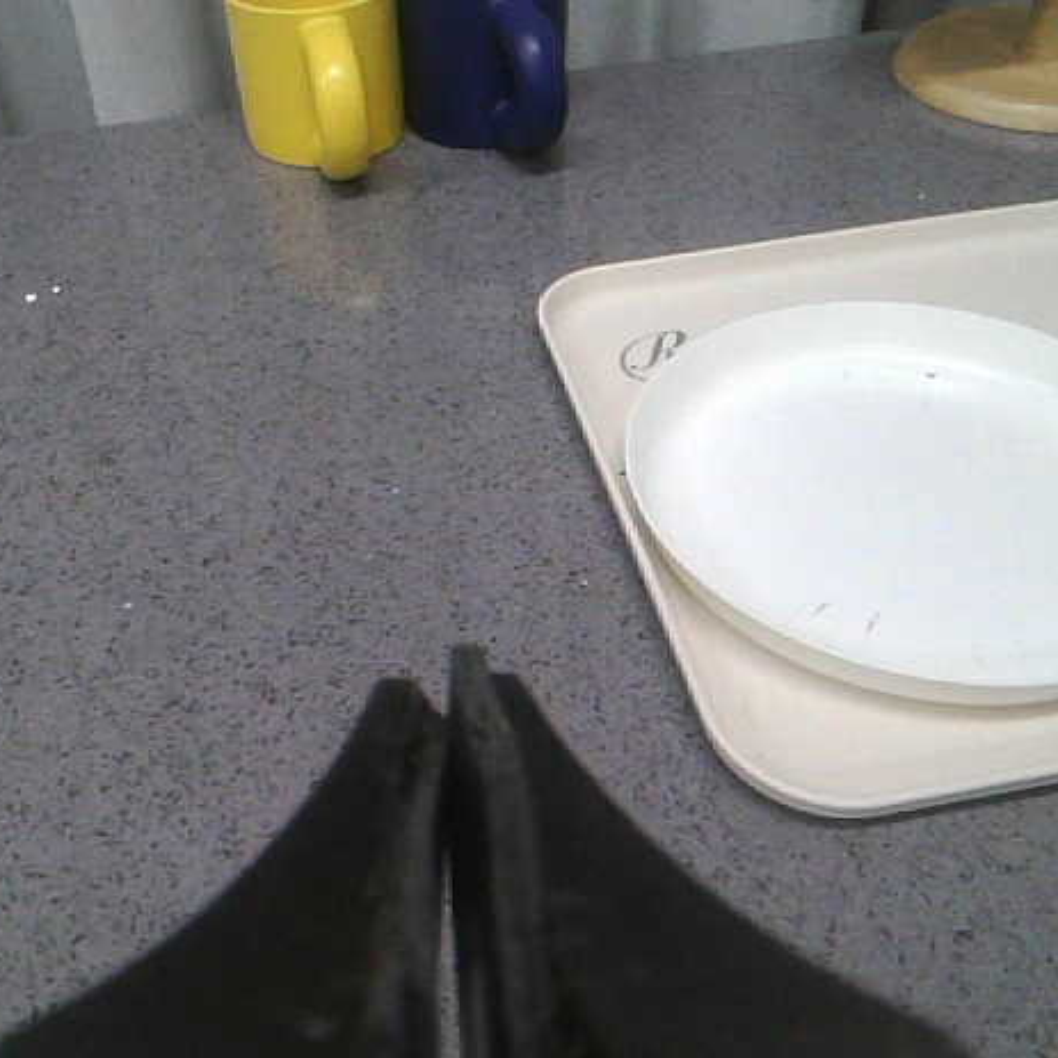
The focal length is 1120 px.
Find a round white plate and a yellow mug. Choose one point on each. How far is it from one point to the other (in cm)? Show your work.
Round white plate: pixel (915, 497), depth ≈ 37.7 cm
Yellow mug: pixel (316, 62), depth ≈ 52.7 cm
Difference across the image ≈ 29.7 cm
Depth difference = 52.7 - 37.7 = 15.0 cm
Total distance = √(difference across the image² + depth difference²) = √(29.7² + 15.0²) = 33.3 cm
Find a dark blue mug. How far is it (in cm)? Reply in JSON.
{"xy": [483, 74], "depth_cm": 56.4}
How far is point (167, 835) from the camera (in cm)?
30.1
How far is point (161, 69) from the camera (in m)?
0.636
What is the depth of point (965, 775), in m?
0.300
